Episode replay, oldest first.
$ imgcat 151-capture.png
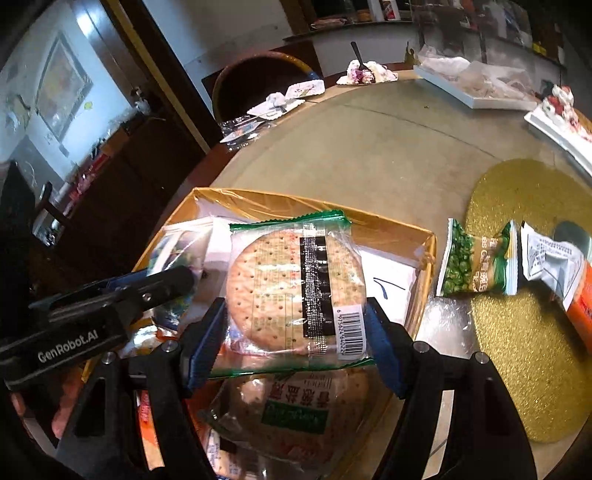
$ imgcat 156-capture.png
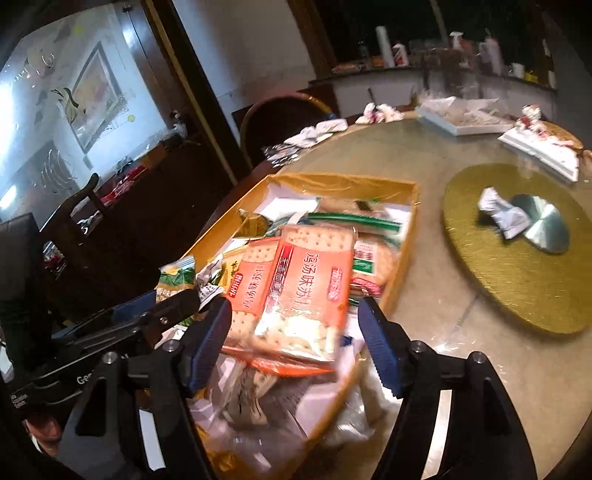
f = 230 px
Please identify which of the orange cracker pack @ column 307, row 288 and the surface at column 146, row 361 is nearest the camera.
the surface at column 146, row 361

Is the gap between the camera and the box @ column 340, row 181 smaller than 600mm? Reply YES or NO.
YES

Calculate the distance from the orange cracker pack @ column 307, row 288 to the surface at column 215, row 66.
1793mm

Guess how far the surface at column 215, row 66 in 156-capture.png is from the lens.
1203mm

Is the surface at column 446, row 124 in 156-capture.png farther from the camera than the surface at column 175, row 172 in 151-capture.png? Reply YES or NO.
NO

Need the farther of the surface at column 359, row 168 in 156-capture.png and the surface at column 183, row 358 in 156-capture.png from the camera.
the surface at column 359, row 168 in 156-capture.png

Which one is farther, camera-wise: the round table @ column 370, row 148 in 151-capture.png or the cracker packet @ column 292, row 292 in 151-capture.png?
the round table

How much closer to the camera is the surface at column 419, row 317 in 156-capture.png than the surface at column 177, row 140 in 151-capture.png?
821mm

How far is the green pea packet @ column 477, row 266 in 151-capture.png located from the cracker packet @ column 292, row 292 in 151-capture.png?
117mm

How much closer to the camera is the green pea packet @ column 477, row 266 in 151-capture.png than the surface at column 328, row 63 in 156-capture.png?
978mm

